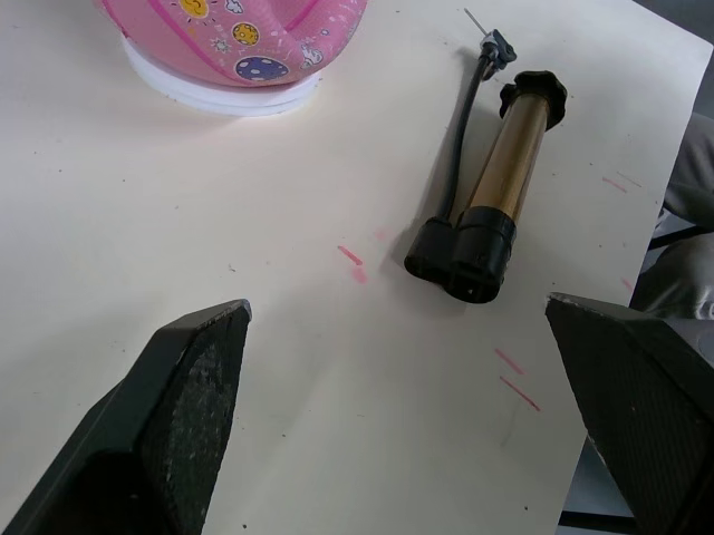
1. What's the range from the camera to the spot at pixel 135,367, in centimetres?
6.6
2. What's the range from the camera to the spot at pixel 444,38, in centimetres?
35.1
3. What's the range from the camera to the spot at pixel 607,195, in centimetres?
29.8
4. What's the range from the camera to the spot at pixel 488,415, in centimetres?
17.6
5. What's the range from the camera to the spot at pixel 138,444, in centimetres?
5.5
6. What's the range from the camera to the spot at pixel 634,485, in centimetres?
7.1
